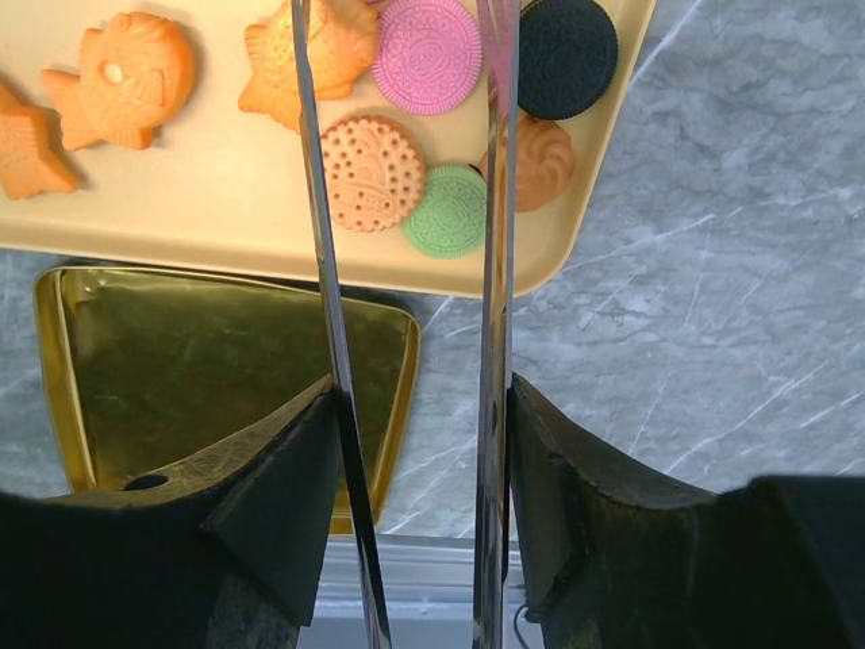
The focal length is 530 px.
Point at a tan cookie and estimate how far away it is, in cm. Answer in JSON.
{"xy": [373, 162], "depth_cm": 21.6}
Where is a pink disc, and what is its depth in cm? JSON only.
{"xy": [427, 64], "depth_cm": 20.6}
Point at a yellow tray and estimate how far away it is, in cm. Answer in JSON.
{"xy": [214, 199], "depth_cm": 22.9}
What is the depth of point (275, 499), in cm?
8.8
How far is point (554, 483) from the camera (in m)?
0.079
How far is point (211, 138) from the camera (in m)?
0.216
